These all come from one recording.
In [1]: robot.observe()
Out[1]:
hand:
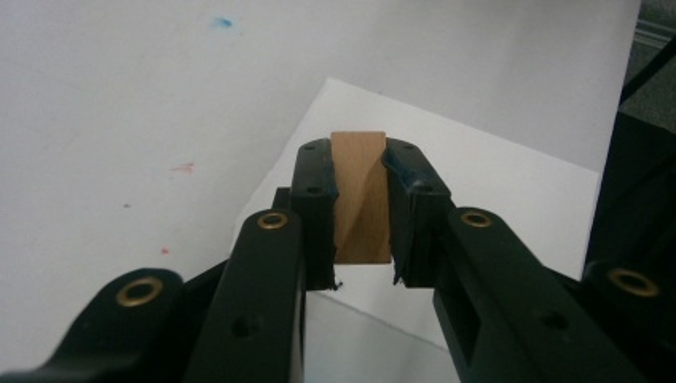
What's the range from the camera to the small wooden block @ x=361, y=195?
98 mm
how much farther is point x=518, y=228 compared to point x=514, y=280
102 mm
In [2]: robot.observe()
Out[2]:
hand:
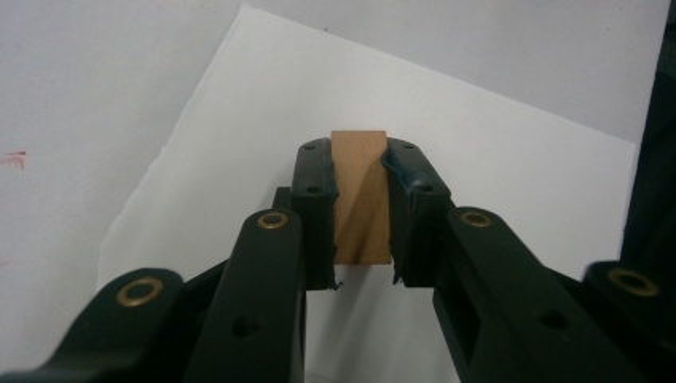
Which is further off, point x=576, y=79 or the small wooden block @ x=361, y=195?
Point x=576, y=79
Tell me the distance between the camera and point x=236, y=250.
68 mm
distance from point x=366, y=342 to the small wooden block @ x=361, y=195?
45 mm
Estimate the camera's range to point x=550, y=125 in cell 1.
179 mm
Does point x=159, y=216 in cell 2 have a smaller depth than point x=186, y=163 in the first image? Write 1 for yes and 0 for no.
1
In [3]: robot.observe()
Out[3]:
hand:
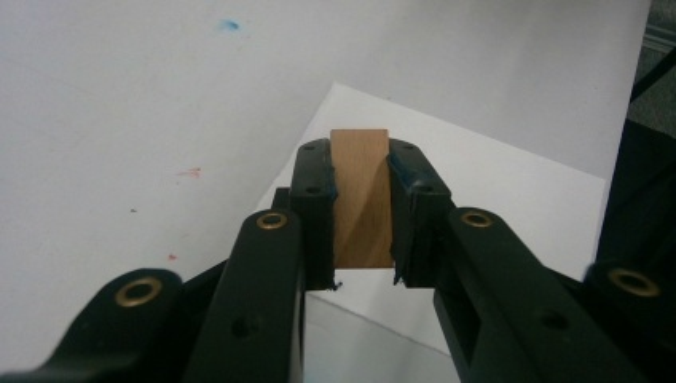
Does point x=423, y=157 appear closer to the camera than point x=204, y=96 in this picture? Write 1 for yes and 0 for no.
1
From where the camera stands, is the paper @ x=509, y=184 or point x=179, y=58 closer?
The paper @ x=509, y=184
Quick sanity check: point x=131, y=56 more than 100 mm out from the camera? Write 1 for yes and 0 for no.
1
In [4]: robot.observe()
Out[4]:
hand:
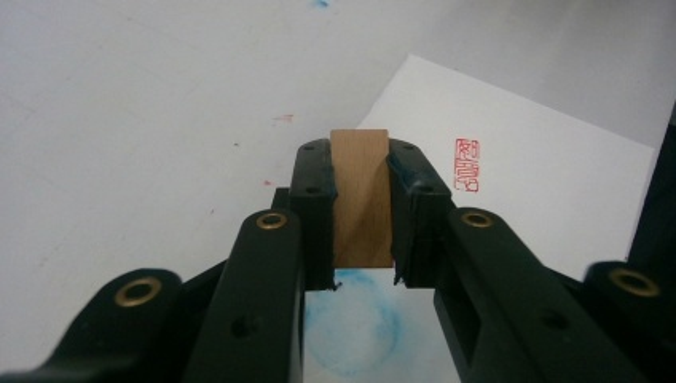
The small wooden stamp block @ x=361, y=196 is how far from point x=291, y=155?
108 mm
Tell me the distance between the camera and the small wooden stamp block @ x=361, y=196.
98 mm
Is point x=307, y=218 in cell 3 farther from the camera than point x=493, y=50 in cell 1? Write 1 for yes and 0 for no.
0
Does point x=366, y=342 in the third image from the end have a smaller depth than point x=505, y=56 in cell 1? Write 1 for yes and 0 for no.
1
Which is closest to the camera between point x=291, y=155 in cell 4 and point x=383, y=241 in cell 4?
Point x=383, y=241 in cell 4
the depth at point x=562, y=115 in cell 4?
199 mm
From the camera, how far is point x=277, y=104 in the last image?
212 mm
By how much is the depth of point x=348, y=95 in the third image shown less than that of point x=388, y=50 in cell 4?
34 mm
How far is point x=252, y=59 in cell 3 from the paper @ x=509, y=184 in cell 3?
154 mm
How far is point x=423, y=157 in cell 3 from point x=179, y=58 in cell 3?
168 mm
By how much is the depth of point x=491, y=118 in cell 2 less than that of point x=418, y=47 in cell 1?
77 mm
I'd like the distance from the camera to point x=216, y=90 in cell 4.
218 mm
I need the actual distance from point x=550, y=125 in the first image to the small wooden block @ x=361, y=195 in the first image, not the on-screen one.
137 mm
